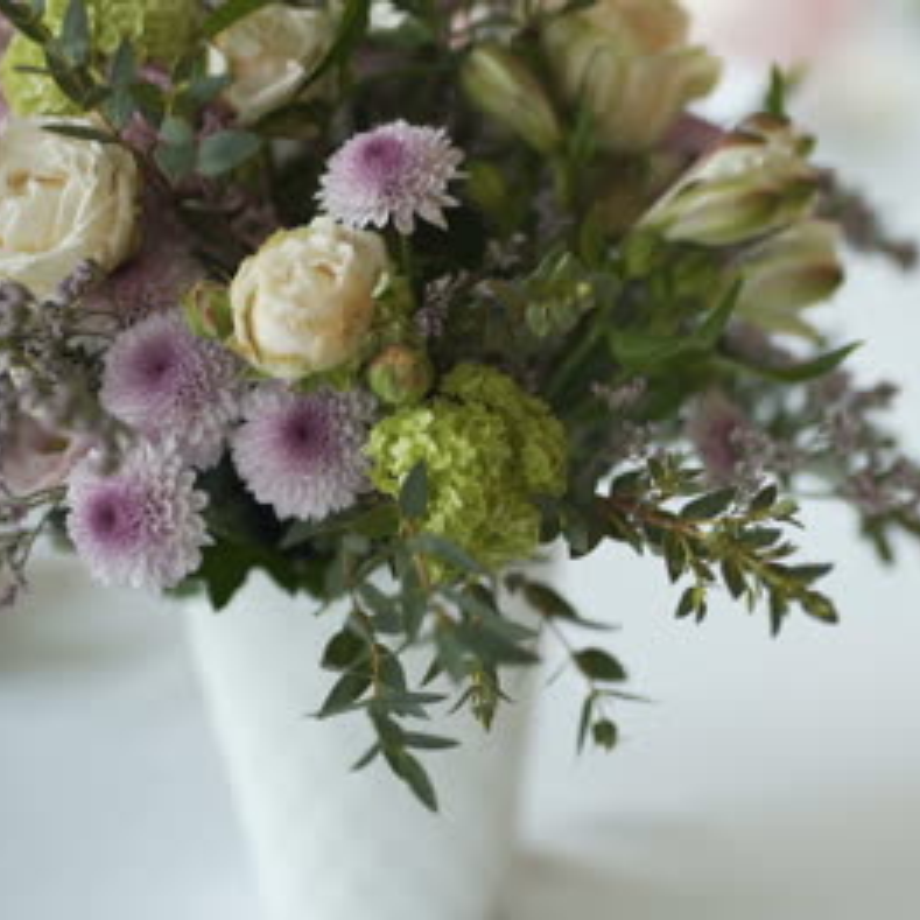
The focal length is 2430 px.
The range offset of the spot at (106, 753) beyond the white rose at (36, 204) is 33 cm.
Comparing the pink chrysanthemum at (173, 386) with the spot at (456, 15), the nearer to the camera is the pink chrysanthemum at (173, 386).
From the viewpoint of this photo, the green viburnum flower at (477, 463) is 72 cm away.
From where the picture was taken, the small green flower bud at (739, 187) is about 79 cm away.
